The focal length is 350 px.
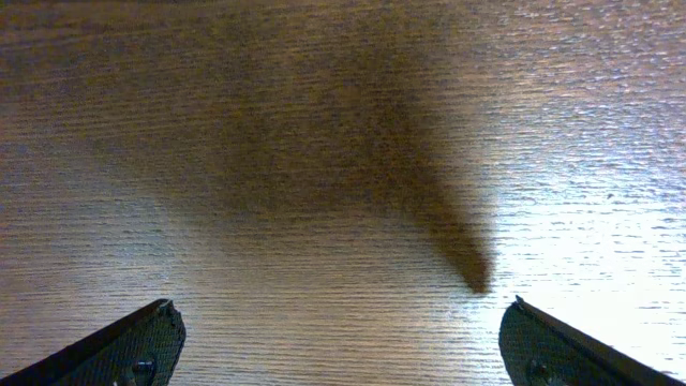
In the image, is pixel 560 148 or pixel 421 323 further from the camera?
pixel 421 323

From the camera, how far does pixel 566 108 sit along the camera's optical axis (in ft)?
0.286

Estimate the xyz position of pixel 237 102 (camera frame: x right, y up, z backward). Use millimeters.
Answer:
(-28, 25, -96)

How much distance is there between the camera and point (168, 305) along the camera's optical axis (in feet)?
0.301

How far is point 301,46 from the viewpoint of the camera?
8.9 centimetres

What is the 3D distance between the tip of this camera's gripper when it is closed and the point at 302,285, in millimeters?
22

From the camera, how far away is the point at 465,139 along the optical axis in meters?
0.093

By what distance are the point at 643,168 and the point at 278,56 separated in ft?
0.327

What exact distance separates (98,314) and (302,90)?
0.113 meters

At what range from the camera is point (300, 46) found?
9.0cm

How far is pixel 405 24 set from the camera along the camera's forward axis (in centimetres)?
8.5

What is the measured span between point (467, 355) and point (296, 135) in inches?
3.57

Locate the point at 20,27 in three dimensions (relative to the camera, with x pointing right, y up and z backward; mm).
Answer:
(-89, 46, -96)

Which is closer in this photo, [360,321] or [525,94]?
[525,94]

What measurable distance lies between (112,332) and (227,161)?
51mm

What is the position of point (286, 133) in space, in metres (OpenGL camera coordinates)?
(-0.015, 0.016, -0.097)

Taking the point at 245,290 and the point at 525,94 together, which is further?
the point at 245,290

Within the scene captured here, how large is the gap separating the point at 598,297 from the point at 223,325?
0.121 m

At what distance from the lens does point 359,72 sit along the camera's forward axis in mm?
90

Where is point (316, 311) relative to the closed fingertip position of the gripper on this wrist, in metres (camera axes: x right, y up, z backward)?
(-0.008, -0.005, -0.021)

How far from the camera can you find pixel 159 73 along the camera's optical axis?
96mm

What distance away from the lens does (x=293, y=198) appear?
0.104 m

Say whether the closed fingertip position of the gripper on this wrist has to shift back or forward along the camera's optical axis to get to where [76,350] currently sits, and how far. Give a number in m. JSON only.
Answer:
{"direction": "back", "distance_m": 0.031}

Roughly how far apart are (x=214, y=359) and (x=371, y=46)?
120 mm

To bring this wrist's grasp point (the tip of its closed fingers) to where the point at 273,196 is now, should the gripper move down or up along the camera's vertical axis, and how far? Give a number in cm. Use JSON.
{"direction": "up", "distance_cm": 3.3}
